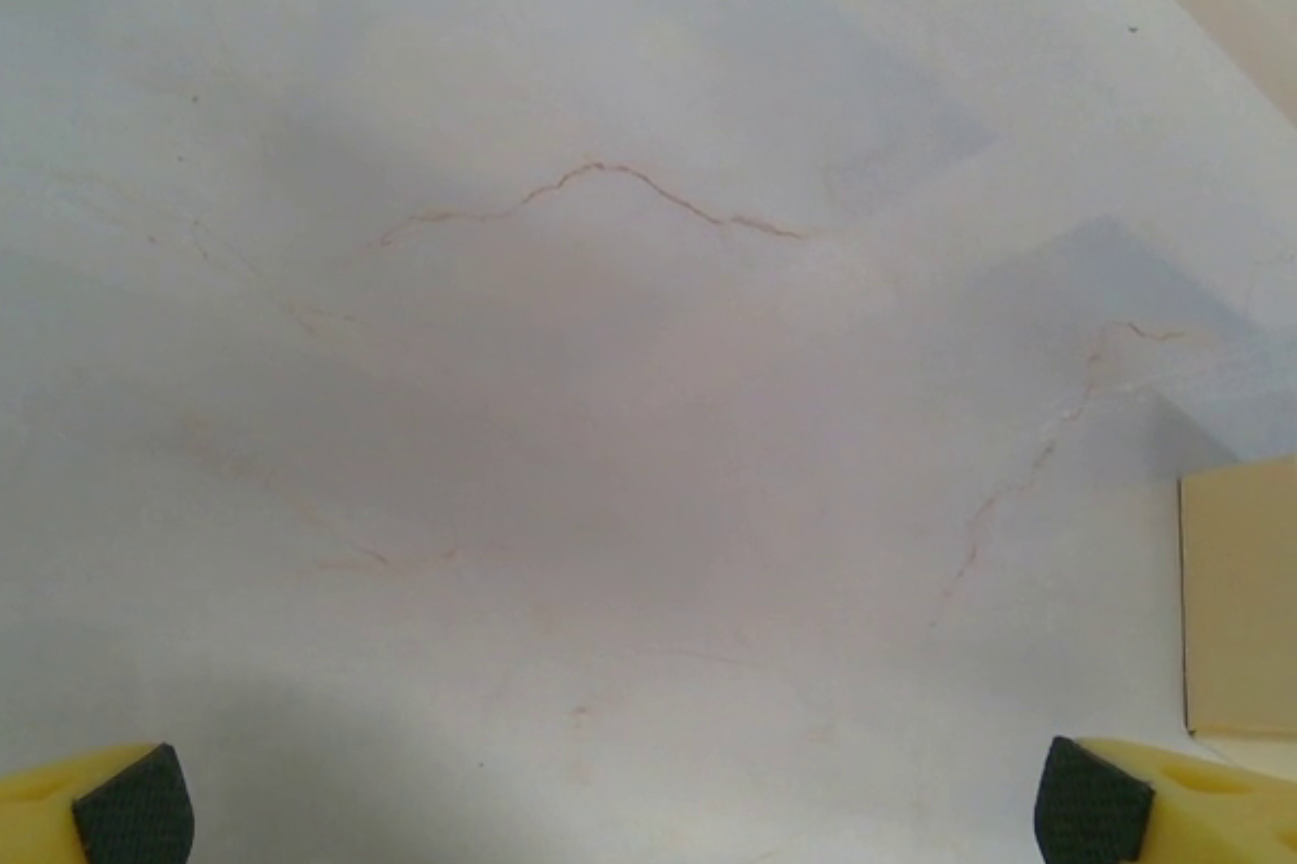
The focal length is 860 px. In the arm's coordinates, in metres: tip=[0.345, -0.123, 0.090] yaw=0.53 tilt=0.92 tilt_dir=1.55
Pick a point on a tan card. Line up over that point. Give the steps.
Tan card: at (1236, 598)
Going straight down, the gripper lands at: (377, 762)
Gap right in the image ≈ 0.304 m
Gap up in the image ≈ 0.047 m
Image right, in the arm's axes = (cos(yaw), sin(yaw)) = (cos(0.53), sin(0.53)) = (0.863, 0.506)
Image up, in the arm's axes = (-sin(yaw), cos(yaw)) = (-0.506, 0.863)
Move = gap right × image right + gap up × image up = 0.304 × (0.863, 0.506) + 0.047 × (-0.506, 0.863) = (0.239, 0.194) m
New position = tip + move = (0.345, -0.123) + (0.239, 0.194) = (0.584, 0.071) m
Length of the move = √(0.239² + 0.194²) = 0.308 m
Lined up before moving (within 0.02 m)? 0.308 ≥ 0.02, so no
